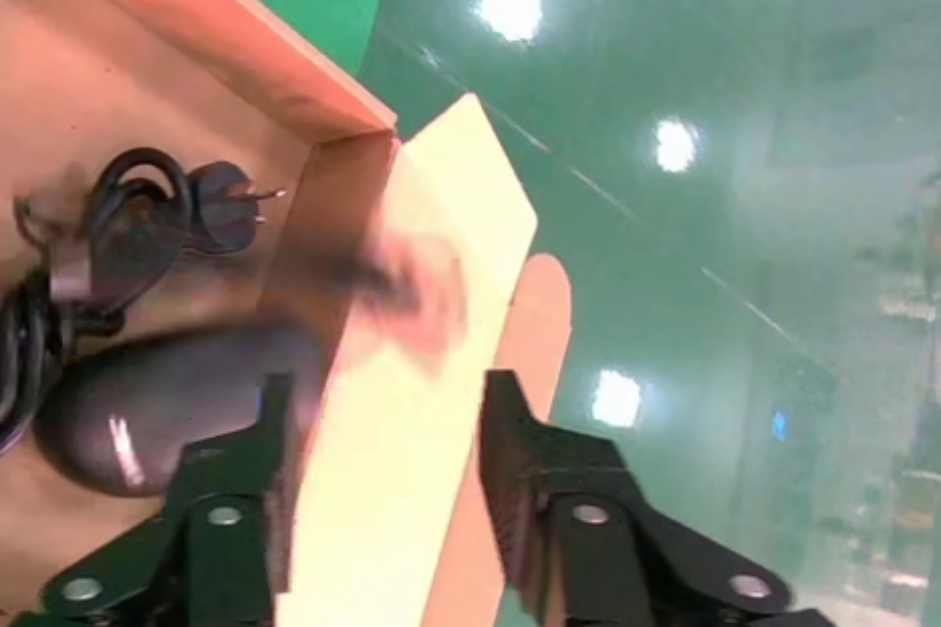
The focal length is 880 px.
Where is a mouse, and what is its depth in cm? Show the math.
Position in the image: (168, 408)
Endpoints: (44, 453), (319, 355)
Apparent size = sqrt((319 - 44)^2 + (453 - 355)^2) = 292 px
True size ≈ 11.3 cm
Depth = focal length * true size / apparent size = 880 * 11.3 / 292 = 34.1 cm
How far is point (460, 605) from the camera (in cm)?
50.1
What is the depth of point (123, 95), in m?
0.337
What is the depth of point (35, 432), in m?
0.315
